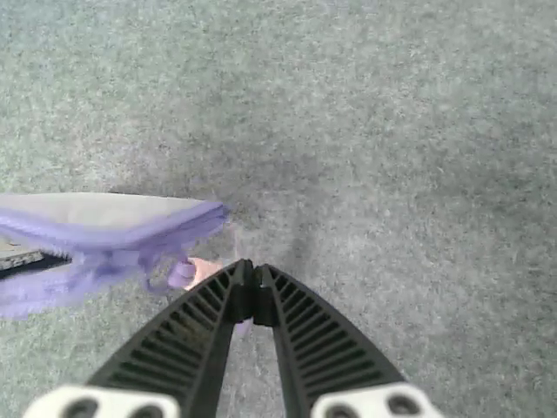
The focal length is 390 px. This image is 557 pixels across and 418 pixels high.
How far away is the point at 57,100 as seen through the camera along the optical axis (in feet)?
1.272

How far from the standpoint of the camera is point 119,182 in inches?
14.06

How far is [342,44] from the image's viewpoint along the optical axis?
35.0 centimetres

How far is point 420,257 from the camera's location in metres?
0.300

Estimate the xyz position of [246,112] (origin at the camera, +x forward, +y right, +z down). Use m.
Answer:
(0.351, -0.036, -0.087)

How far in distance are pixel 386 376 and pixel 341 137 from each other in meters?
0.269

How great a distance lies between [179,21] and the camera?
385 millimetres

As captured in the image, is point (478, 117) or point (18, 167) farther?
point (18, 167)

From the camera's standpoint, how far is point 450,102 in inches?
12.71

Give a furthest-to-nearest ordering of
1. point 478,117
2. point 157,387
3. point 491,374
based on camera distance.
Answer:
point 478,117 → point 491,374 → point 157,387

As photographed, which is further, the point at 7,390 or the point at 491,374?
the point at 7,390

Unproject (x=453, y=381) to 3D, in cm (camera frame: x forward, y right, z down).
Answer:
(27.9, 11.8, 12.2)

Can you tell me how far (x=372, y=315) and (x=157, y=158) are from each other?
0.230 meters

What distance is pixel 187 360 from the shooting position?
88 millimetres

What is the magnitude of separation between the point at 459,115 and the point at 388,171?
2.86 inches

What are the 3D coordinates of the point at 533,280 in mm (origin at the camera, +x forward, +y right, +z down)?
(284, 178, 51)

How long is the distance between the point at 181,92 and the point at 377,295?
251 millimetres

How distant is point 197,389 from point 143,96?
347 millimetres

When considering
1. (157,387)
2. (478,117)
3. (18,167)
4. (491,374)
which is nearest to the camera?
(157,387)

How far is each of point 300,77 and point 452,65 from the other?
5.04 inches

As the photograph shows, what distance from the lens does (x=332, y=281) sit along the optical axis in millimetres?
307

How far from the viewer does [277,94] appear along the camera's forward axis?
0.350 meters

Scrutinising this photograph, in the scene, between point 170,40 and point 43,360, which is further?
point 170,40
